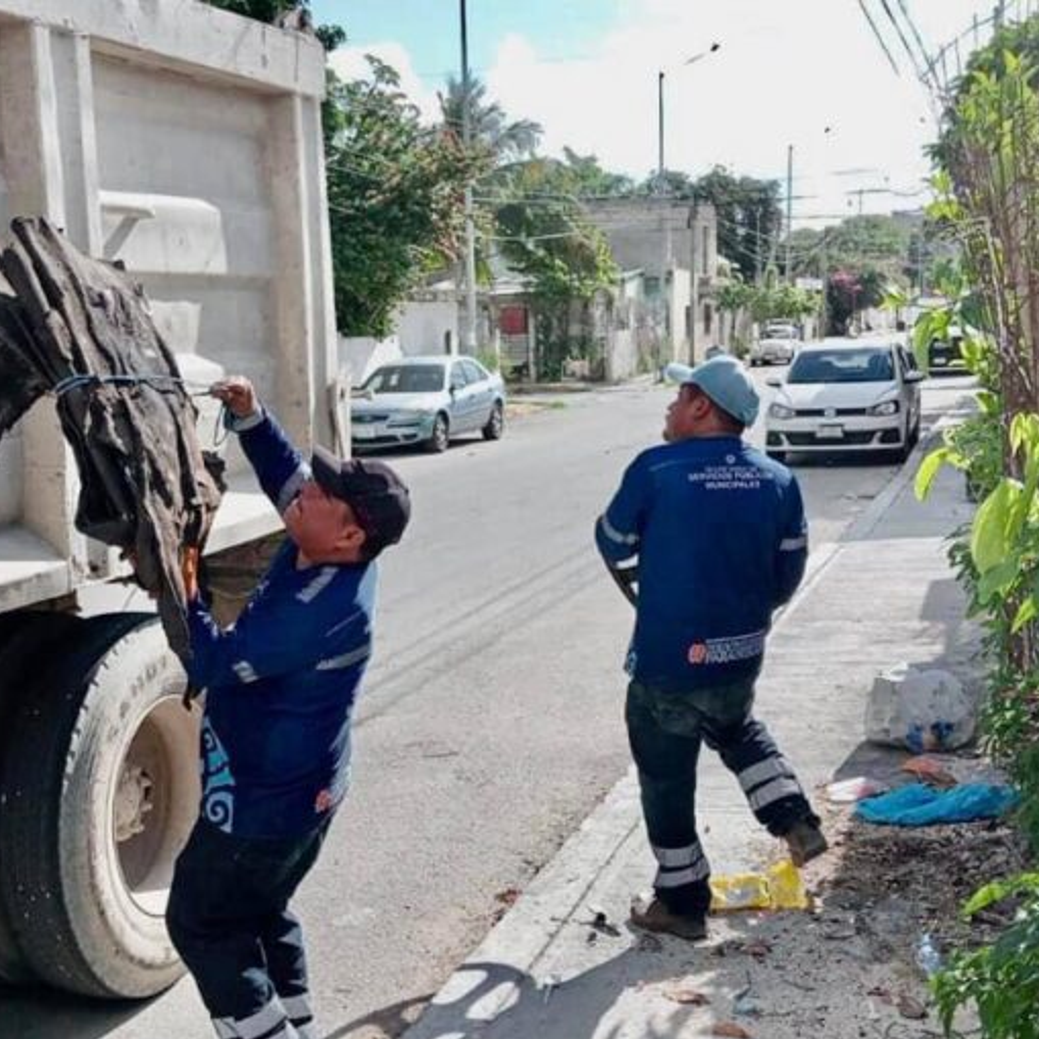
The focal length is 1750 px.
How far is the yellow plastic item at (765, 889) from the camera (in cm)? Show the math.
Edges: (711, 892), (807, 884)
Real size ≈ 28.7 cm
Apparent size = sqrt((807 - 711)^2 + (892 - 884)^2) = 96 px
Depth = focal length * real size / apparent size = 1750 * 28.7 / 96 = 523.2 cm
